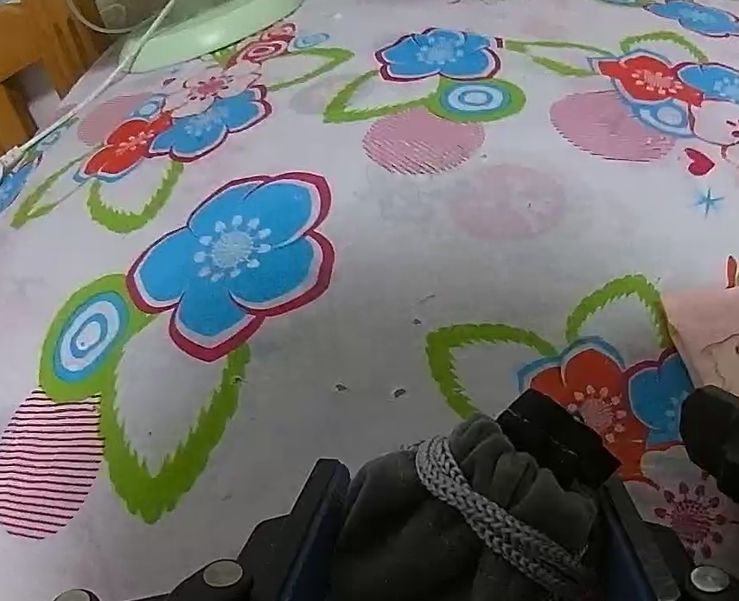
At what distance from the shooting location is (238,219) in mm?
212

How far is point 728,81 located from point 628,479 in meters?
0.255

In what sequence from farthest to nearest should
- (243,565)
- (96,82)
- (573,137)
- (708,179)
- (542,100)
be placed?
(96,82) → (542,100) → (573,137) → (708,179) → (243,565)

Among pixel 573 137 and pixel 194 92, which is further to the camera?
pixel 194 92

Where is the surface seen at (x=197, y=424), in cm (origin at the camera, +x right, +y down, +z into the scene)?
(-5.3, 3.6, 15.2)

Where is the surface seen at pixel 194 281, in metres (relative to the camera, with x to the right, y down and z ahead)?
(-0.067, -0.008, 0.194)

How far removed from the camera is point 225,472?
0.140m

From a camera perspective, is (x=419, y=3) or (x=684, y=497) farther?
(x=419, y=3)

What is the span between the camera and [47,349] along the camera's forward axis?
0.188 meters

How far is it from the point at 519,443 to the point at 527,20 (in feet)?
1.059

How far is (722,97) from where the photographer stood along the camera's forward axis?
0.226 metres

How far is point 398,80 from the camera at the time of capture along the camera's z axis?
273 millimetres

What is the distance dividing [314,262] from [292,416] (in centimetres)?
6.1

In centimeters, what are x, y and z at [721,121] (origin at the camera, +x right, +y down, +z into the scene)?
(16.8, -9.3, 21.0)

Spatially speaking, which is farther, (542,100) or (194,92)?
(194,92)

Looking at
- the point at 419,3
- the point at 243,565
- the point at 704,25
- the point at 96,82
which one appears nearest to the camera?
the point at 243,565

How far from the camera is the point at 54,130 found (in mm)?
346

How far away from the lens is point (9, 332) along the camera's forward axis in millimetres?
201

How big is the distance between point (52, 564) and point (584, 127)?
0.874 feet

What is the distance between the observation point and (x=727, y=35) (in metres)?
0.285

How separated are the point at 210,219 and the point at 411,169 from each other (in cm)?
8.7

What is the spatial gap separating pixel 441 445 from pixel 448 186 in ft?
0.428

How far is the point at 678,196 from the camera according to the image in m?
0.179
